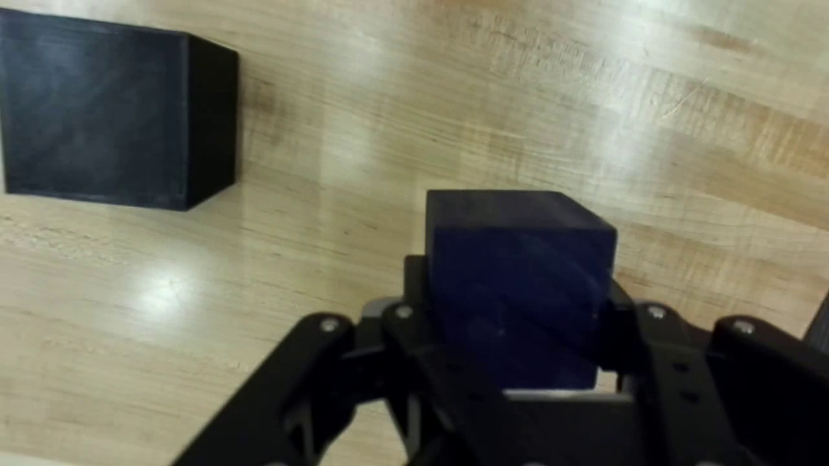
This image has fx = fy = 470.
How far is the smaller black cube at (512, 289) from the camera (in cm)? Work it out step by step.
True size ≈ 5.1 cm
Edges: (427, 287), (609, 292)
Size in the image = √((609 − 427)² + (292 − 287)²) = 182 px
Depth = focal length × true size / size in the image = 470 × 5.1 / 182 = 13.2 cm
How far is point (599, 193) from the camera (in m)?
0.26
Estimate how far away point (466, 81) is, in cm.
24.4
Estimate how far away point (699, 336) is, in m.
0.12
